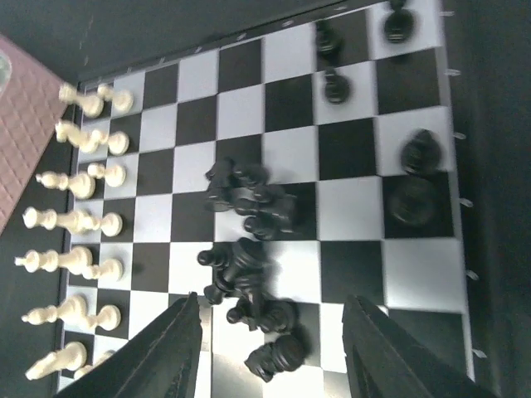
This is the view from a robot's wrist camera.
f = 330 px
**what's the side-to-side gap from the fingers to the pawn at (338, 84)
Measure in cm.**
right: 3.5

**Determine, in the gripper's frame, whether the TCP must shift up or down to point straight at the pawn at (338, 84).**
up

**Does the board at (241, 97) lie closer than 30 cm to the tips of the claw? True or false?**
true

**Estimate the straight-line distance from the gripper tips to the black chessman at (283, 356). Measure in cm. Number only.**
7.5

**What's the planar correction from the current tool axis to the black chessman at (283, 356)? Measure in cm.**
right: 0.7, down: 6.5

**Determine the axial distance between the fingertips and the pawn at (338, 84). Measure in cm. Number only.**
10.8

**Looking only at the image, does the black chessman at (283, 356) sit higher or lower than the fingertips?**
lower

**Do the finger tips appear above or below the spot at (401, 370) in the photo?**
above

